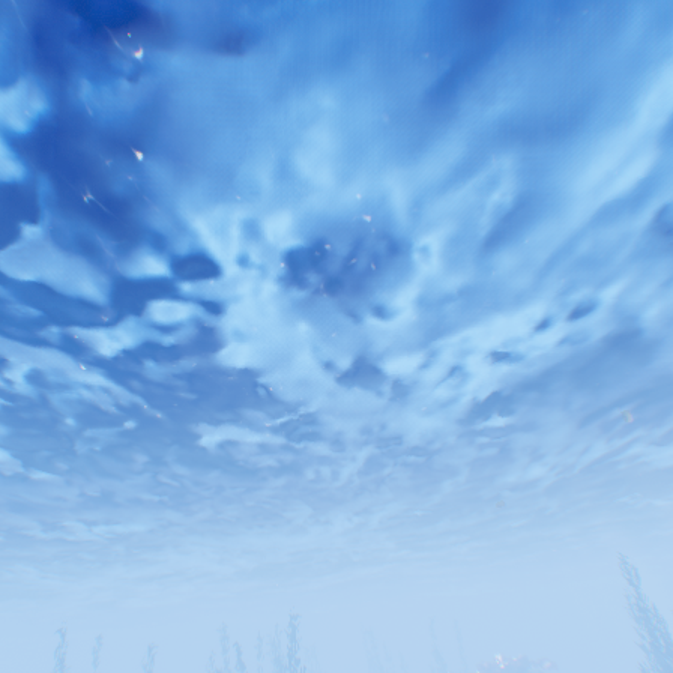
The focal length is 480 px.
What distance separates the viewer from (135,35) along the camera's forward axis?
637 centimetres

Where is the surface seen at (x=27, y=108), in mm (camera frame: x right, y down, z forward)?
(-4556, -3335, 6795)

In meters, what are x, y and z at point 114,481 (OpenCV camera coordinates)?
(-9.51, 6.23, 19.22)

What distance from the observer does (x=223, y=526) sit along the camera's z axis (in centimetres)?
2737

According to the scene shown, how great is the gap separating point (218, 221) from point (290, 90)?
8.98ft

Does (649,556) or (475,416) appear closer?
(475,416)

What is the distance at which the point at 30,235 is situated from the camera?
336 inches

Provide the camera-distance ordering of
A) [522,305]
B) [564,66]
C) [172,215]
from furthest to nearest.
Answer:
1. [522,305]
2. [172,215]
3. [564,66]

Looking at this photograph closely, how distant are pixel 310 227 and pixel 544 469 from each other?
2132cm

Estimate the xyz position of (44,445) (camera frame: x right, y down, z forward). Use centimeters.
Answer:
(-1029, 384, 1558)

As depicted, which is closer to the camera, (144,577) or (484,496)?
(484,496)

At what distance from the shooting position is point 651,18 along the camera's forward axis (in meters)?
7.65

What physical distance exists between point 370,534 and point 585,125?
3043 centimetres

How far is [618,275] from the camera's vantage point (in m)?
12.6

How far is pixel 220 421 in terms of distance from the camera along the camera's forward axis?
52.4ft

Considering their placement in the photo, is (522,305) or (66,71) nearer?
(66,71)

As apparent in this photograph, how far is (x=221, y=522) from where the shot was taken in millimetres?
26516

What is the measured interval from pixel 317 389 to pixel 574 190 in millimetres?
8505

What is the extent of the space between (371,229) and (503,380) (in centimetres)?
884

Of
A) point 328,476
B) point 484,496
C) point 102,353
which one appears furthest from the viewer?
point 484,496

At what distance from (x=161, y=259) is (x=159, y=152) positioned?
7.97ft

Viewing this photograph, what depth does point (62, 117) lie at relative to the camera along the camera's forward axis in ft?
23.0

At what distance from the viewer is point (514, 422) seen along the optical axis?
64.6 feet
